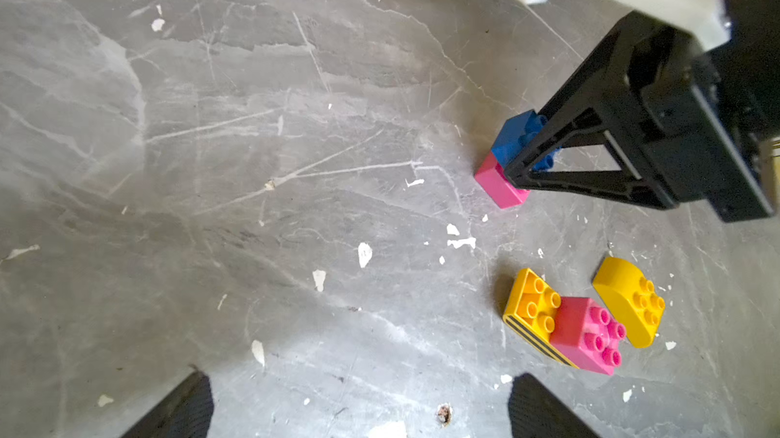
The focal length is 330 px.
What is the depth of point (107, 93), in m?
0.15
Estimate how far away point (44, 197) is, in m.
0.13
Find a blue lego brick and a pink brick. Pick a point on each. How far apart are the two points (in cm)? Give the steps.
Blue lego brick: at (520, 129), depth ≈ 20.3 cm
Pink brick: at (504, 193), depth ≈ 22.1 cm
Offset across the image ≈ 3.6 cm
Depth offset = 22.1 - 20.3 = 1.8 cm
Total distance = sqrt(offset across the image^2 + depth offset^2) = sqrt(3.6^2 + 1.8^2) = 4.0 cm
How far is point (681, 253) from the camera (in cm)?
32.0
